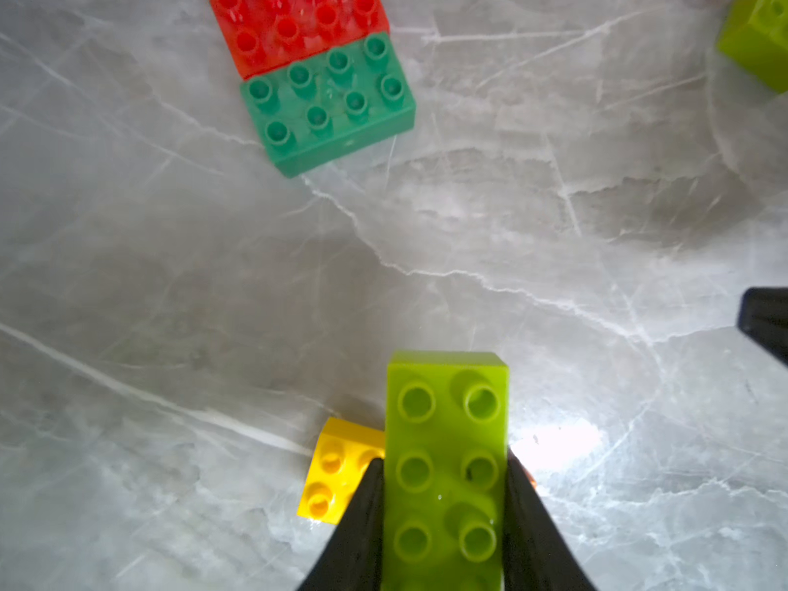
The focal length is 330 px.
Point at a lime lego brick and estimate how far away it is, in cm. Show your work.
Location: (445, 415)
Edge pixels: (385, 470), (505, 473)
Apparent size = sqrt((505 - 385)**2 + (473 - 470)**2) = 120 px
Real size ~ 3.0 cm
Depth = focal length * real size / apparent size = 330 * 3.0 / 120 = 8.2 cm
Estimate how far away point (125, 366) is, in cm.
14.1
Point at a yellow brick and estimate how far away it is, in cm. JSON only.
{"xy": [350, 444], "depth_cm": 13.5}
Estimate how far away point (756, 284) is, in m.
0.185
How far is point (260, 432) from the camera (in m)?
0.149
